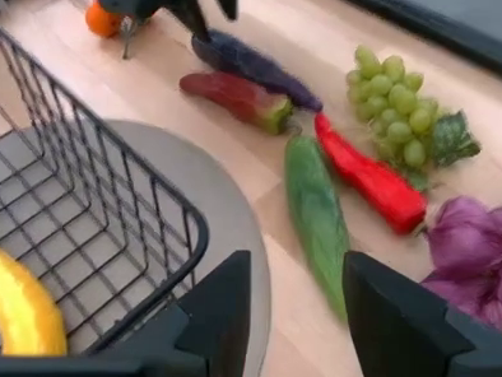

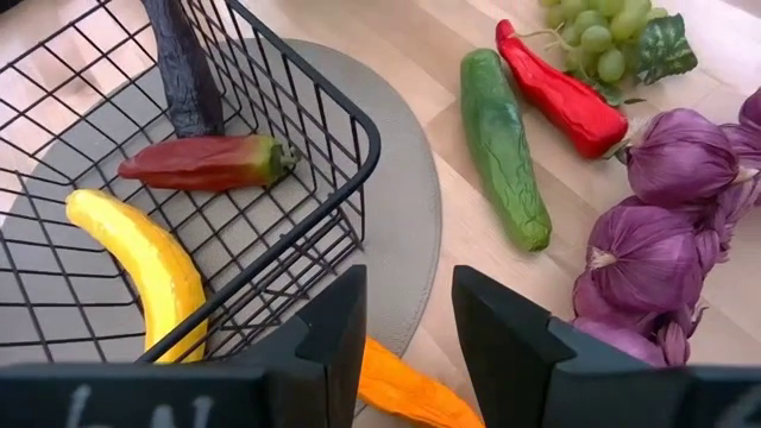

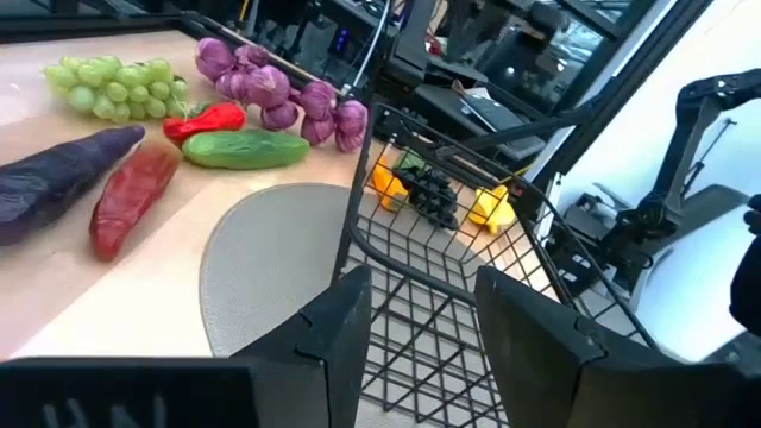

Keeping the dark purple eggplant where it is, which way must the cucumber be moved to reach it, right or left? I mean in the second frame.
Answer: left
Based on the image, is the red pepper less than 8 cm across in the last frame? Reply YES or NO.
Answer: YES
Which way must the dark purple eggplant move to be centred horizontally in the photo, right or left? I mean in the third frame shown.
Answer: right
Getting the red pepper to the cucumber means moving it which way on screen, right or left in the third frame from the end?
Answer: left
